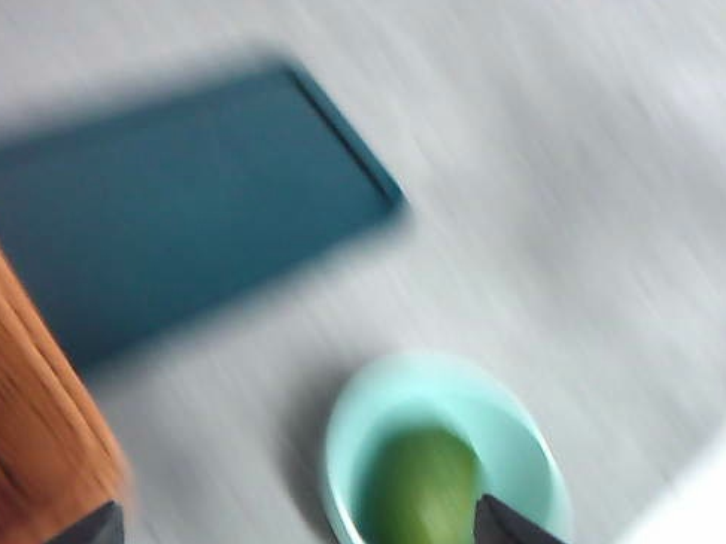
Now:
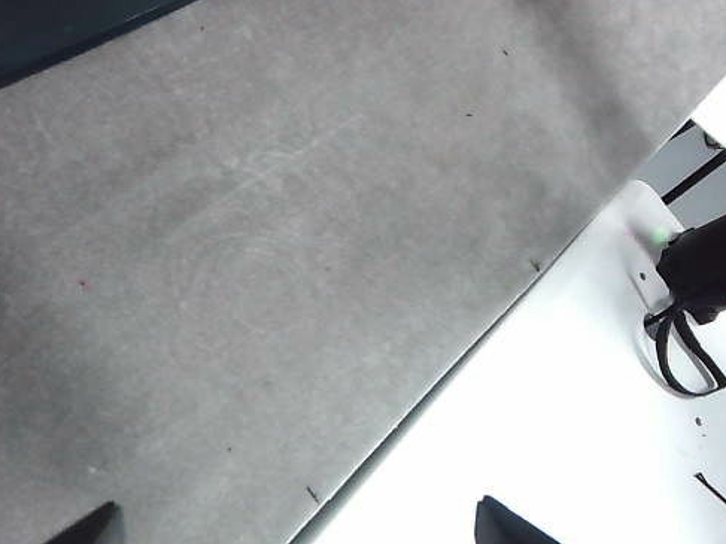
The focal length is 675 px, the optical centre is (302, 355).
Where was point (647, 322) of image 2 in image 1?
out of view
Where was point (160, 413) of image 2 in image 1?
out of view
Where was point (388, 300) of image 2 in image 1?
hidden
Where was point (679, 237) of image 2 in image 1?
out of view
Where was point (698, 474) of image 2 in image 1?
out of view
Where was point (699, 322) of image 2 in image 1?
out of view
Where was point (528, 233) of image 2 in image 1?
[659, 446]
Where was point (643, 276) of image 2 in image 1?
out of view
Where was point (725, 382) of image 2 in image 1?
out of view
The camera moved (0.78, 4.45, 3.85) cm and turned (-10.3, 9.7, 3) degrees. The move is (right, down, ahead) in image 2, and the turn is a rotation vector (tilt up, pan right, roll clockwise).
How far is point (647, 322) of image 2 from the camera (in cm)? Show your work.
Match in image 1: out of view, so can't triangulate
Estimated depth ≈ 46.1 cm
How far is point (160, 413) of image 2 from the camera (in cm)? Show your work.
Match in image 1: out of view, so can't triangulate
Estimated depth ≈ 29.4 cm
